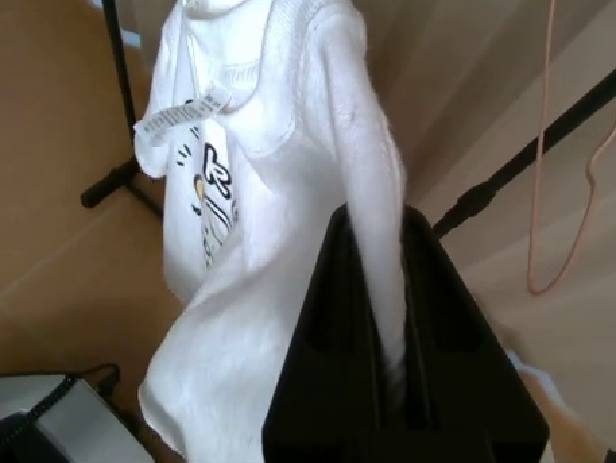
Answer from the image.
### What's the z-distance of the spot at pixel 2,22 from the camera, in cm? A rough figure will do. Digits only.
135

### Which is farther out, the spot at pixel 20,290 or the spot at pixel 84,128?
spot at pixel 84,128

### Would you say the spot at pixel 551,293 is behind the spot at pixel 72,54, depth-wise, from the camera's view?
No

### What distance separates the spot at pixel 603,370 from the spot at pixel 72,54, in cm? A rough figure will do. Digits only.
171

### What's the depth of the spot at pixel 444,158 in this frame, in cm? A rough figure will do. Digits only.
95

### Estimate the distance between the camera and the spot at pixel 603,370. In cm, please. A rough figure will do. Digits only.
101

